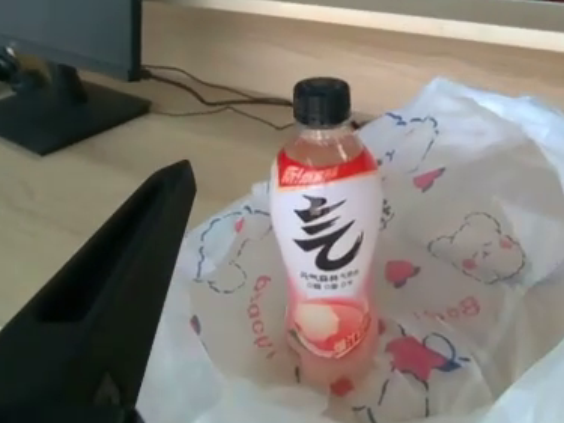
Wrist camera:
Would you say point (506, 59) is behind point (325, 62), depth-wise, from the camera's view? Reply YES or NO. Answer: NO
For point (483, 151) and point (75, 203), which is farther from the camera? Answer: point (75, 203)
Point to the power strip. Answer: can't see any power strip
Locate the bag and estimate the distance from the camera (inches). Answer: (489, 271), 14.4 inches
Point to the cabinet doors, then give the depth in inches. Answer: not in this picture
